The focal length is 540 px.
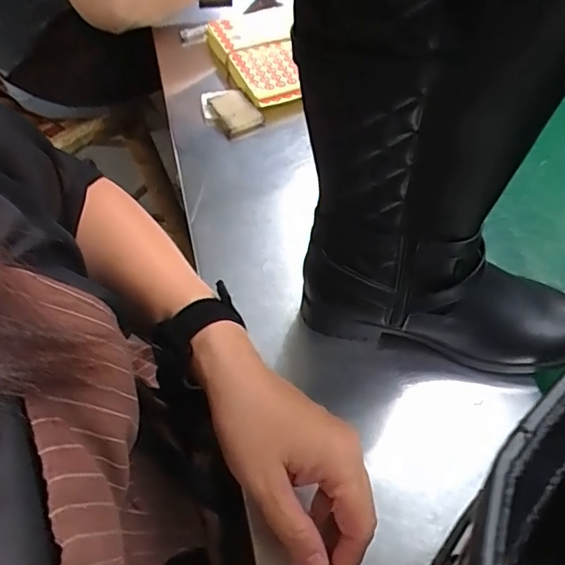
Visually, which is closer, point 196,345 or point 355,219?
point 196,345

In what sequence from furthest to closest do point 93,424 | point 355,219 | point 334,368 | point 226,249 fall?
1. point 226,249
2. point 334,368
3. point 355,219
4. point 93,424

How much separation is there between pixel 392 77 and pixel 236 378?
17.7cm

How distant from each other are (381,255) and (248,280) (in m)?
0.151

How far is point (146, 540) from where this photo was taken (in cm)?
33.8

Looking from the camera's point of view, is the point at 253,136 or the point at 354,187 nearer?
the point at 354,187

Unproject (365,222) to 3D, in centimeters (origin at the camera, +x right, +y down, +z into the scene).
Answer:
(5.5, -4.0, 35.5)

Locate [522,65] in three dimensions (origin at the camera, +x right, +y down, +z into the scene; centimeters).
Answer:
(10.4, -9.4, 23.1)

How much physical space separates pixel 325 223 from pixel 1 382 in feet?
0.764

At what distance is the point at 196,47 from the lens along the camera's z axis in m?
0.711

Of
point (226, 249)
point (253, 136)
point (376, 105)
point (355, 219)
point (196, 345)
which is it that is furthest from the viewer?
point (253, 136)

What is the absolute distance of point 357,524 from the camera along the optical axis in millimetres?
280

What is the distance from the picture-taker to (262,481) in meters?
0.282

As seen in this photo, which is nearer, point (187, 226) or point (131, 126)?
point (187, 226)

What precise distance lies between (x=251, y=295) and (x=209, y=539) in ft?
0.643

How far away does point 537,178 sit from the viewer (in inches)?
22.17

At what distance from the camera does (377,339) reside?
17.56 inches

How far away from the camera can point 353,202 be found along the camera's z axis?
0.345 meters

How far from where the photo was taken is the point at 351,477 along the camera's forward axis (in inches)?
10.96

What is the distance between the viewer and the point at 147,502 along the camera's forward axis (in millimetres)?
347

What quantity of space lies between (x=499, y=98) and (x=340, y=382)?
0.268 meters

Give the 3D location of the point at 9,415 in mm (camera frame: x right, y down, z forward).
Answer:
(-105, 51, 206)

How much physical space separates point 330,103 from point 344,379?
247mm
